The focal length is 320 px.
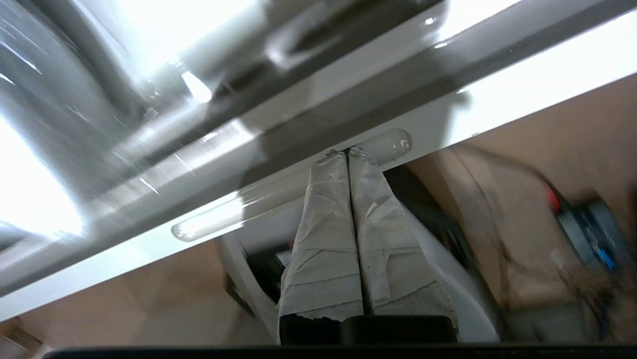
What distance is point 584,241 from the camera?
0.639 m

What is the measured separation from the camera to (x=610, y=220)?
2.004 feet

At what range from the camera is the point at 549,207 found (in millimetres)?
637

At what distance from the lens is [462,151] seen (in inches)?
25.98

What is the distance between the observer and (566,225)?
635mm

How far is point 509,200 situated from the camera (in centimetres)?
65.2

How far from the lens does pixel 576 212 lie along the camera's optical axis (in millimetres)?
621

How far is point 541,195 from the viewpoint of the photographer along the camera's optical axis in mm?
632

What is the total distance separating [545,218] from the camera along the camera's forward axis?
2.121 ft

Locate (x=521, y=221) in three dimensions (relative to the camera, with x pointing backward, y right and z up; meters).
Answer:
(-0.663, 0.420, -0.084)
